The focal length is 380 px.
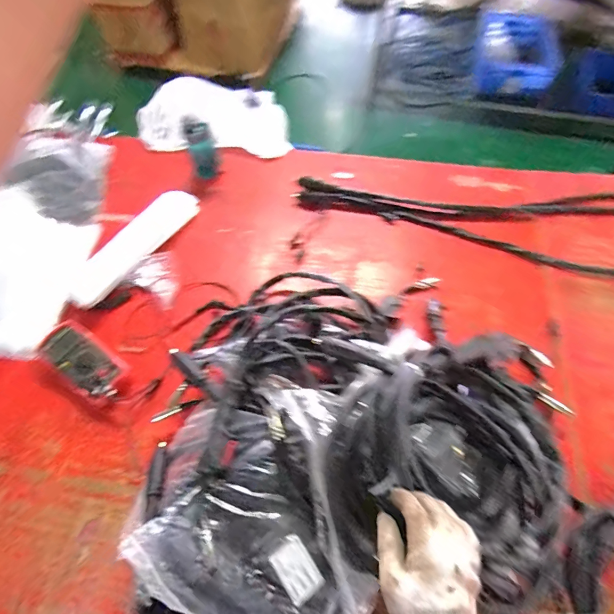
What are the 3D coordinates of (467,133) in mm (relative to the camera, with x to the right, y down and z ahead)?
(969, -1050, 2324)

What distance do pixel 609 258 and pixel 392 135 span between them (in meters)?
1.73

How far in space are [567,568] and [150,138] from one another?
1.39 metres

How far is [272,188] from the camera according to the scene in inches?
40.74

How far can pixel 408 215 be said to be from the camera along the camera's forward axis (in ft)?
3.32

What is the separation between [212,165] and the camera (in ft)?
3.52

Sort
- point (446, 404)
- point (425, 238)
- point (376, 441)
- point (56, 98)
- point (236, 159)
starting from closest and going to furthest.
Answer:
point (376, 441) → point (446, 404) → point (425, 238) → point (236, 159) → point (56, 98)

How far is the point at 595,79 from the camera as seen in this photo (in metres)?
1.98

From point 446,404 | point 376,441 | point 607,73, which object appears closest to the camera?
point 376,441

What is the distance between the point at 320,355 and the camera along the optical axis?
741mm

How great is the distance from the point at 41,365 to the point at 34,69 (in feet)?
2.38

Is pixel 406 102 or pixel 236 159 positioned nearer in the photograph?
pixel 236 159

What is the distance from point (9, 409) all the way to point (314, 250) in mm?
737

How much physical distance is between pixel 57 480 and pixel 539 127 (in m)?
2.66

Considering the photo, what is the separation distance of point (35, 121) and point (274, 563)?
128.0 cm

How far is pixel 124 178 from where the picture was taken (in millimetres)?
1070

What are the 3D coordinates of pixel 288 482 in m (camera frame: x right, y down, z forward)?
(-0.029, 0.273, 0.598)

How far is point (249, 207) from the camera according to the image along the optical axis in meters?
1.03

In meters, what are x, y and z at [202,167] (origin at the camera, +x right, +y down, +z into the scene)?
(-0.291, -0.388, 1.068)

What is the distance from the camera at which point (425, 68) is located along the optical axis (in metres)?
2.40

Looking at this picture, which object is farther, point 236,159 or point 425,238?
point 236,159

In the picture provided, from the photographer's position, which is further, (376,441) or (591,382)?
(591,382)

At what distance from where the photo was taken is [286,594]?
530 mm
